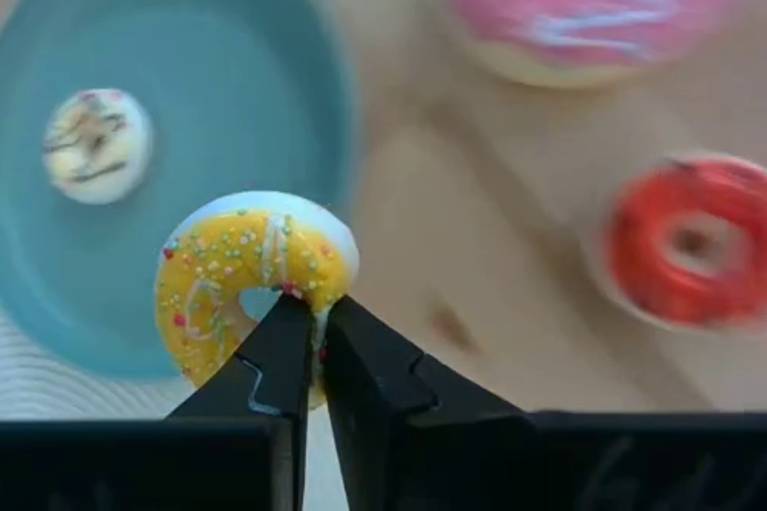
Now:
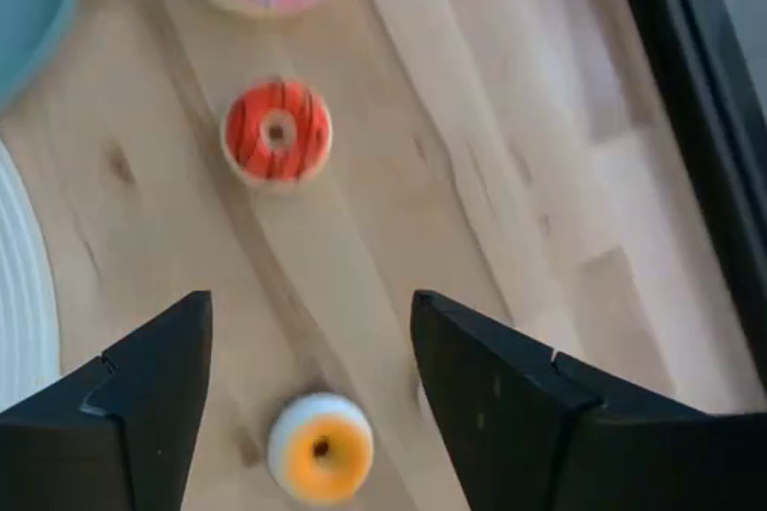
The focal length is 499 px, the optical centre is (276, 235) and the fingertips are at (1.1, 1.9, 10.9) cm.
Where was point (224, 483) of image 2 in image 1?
out of view
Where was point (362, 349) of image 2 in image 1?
out of view
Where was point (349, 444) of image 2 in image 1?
out of view
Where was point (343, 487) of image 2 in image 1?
out of view
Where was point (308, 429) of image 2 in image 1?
out of view
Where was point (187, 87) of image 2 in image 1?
[517, 204]
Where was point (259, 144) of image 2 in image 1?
[667, 271]
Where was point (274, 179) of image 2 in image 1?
[713, 322]
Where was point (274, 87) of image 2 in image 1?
[673, 181]
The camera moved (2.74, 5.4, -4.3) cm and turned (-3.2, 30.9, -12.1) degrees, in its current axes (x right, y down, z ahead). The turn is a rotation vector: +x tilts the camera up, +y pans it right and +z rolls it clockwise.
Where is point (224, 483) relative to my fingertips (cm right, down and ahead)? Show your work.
Match in image 1: out of view, so can't triangulate
Depth by eye ≈ 23.3 cm
Right of the camera = (x - centre x) × depth / focal length = (224 - 276) × 23.3 / 499 = -2.4 cm
Down from the camera = (y - centre y) × depth / focal length = (483 - 235) × 23.3 / 499 = 11.6 cm
From the fingertips = (right, down, depth) - fingertips = (-2.4, 11.6, 23.3) - (1.1, 1.9, 10.9) = (-3.5, 9.7, 12.4) cm
Between the fingers? no
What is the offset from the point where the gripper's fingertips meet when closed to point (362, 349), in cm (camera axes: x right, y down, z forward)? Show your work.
Match in image 1: out of view, so can't triangulate
Depth by eye ≈ 24.2 cm
Right of the camera = (x - centre x) × depth / focal length = (362 - 276) × 24.2 / 499 = 4.2 cm
Down from the camera = (y - centre y) × depth / focal length = (349 - 235) × 24.2 / 499 = 5.5 cm
From the fingertips = (right, down, depth) - fingertips = (4.2, 5.5, 24.2) - (1.1, 1.9, 10.9) = (3.1, 3.6, 13.3) cm
Between the fingers? no
